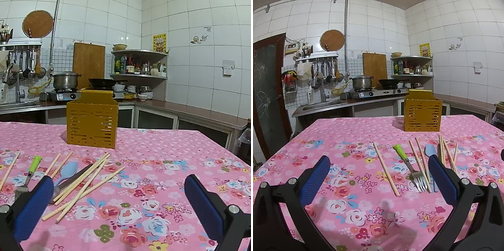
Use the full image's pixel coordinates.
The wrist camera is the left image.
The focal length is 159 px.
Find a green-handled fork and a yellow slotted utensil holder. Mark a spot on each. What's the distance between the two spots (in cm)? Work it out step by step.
Green-handled fork: pixel (31, 170), depth ≈ 30.3 cm
Yellow slotted utensil holder: pixel (92, 121), depth ≈ 45.7 cm
Gap in the image plane ≈ 16.1 cm
Depth gap = 45.7 − 30.3 = 15.4 cm
Distance = √(gap in the image plane² + depth gap²) = √(16.1² + 15.4²) = 22.3 cm
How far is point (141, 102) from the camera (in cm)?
166.2
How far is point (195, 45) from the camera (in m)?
1.503
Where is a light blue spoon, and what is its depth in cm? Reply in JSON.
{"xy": [66, 170], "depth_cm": 32.3}
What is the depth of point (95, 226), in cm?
19.5
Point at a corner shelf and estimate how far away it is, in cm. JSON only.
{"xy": [138, 63], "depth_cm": 198.4}
